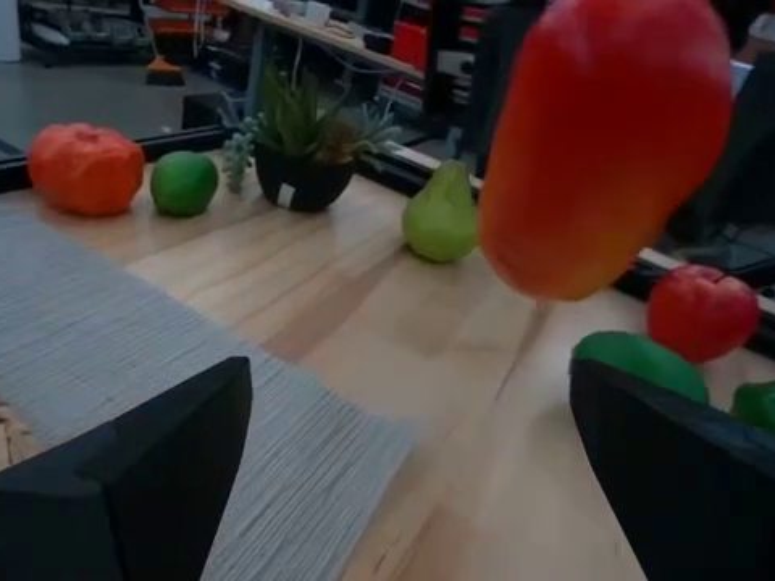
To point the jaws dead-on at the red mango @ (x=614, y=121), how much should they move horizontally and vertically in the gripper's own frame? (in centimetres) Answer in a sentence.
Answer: Aligning the claw with the red mango @ (x=614, y=121) in the gripper frame takes 4.9 centimeters to the right and 5.2 centimeters up.
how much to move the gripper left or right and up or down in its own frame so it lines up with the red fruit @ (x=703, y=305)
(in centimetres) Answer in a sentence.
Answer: The alignment correction needed for the red fruit @ (x=703, y=305) in the gripper frame is 25.5 centimeters to the right and 9.5 centimeters down.
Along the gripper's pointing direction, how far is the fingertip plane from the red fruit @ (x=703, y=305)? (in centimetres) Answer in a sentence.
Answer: The approach-axis offset between the TCP and the red fruit @ (x=703, y=305) is 29.3 centimeters.
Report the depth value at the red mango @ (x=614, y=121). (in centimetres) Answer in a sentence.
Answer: The depth of the red mango @ (x=614, y=121) is 12.7 centimeters.
